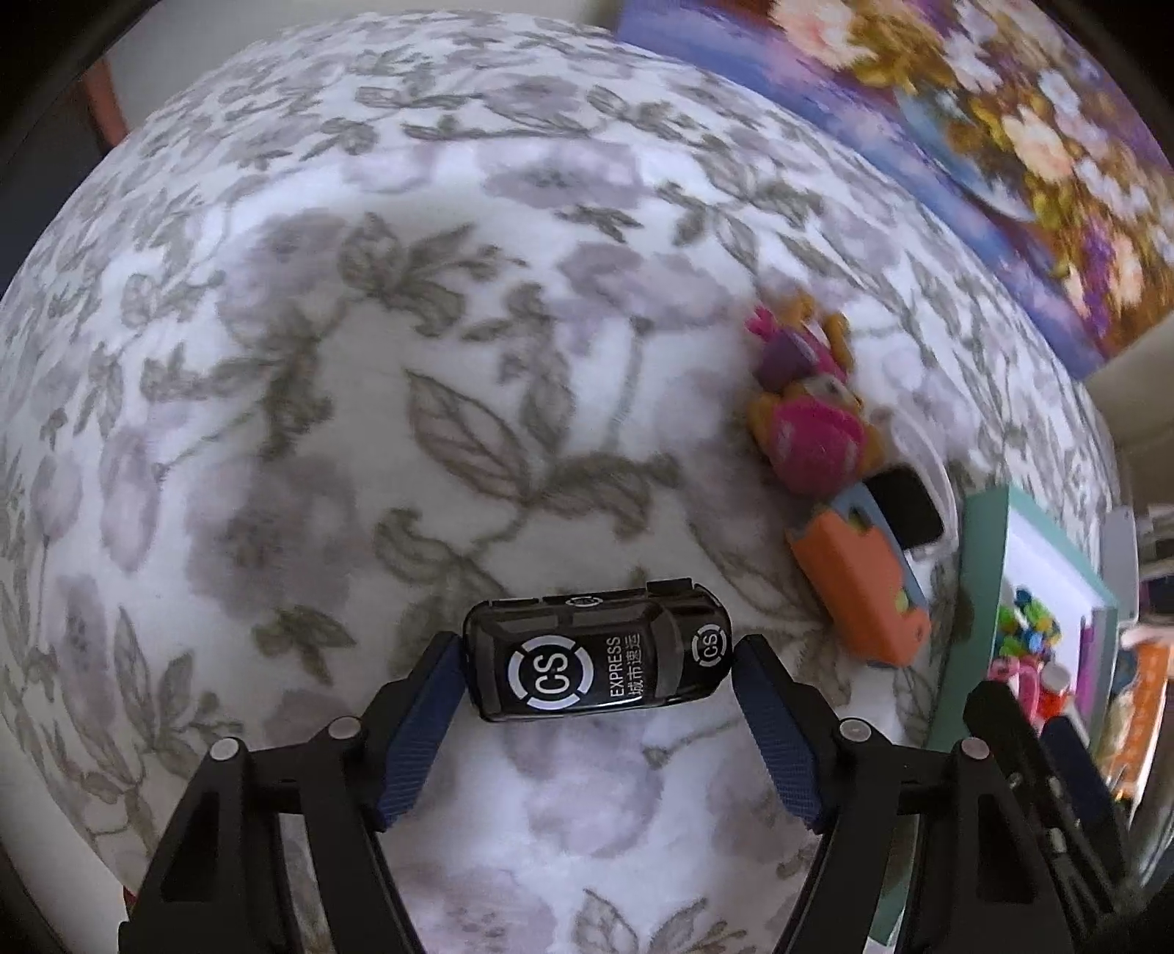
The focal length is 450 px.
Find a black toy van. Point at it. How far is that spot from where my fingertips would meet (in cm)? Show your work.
Where the fingertips would meet: pixel (593, 634), depth ≈ 13.1 cm
Black toy van: pixel (599, 654), depth ≈ 9.9 cm
Ahead = object depth − fingertip depth = 9.9 − 13.1 = -3.2 cm
Right of the fingertips ≈ 0.1 cm
Down from the fingertips ≈ -0.4 cm
Total distance = √(ahead² + right² + down²) = √((-3.2)² + 0.1² + (-0.4)²) = 3.2 cm
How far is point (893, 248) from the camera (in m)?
0.189
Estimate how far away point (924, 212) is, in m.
0.236
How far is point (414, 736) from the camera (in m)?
0.076
